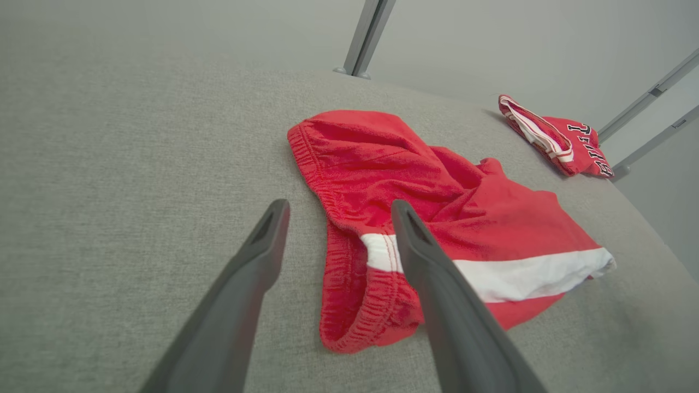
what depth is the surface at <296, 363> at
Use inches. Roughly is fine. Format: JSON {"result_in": 6}
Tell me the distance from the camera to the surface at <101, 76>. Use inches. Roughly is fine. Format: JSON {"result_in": 10}
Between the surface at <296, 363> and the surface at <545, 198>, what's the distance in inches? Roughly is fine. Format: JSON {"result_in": 9}
